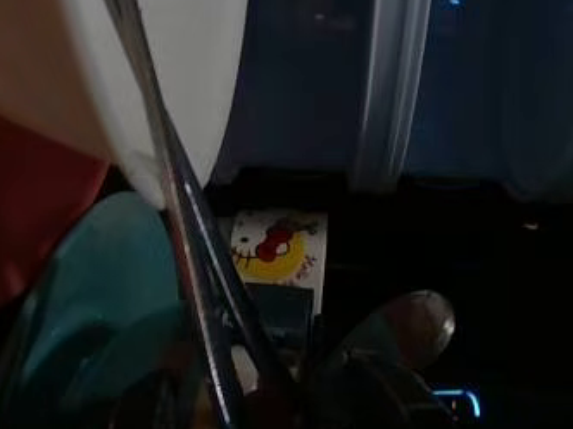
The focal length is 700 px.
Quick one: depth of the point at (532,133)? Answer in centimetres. The depth is 40.7 cm.
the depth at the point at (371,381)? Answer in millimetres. I'd say 97 mm.
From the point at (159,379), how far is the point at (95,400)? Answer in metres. Estimated: 0.049 m.
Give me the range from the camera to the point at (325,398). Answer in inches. Roughly 4.4 in.
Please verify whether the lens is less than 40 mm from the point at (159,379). No.
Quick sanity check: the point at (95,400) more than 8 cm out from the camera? Yes.
